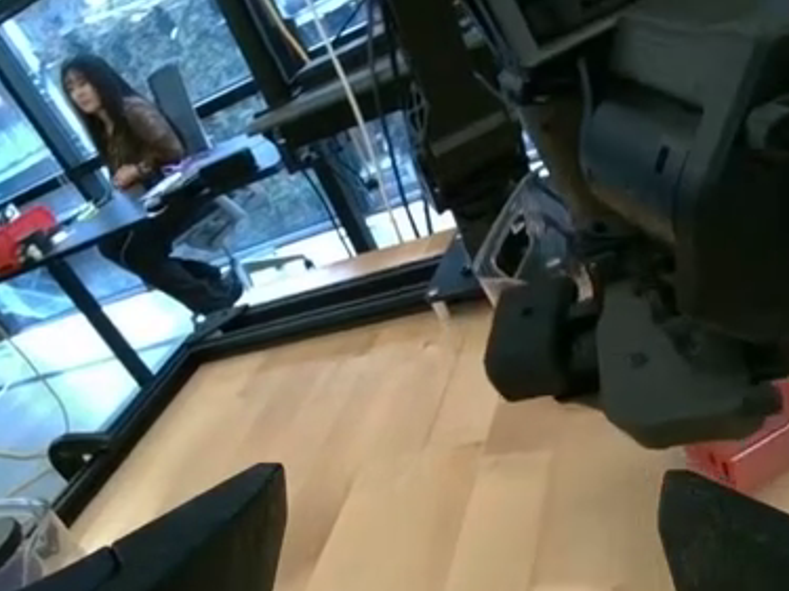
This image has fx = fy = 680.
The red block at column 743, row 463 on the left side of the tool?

No.

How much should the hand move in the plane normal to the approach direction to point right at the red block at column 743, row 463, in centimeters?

14 right and 9 down

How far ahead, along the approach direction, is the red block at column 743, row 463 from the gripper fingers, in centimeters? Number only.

18

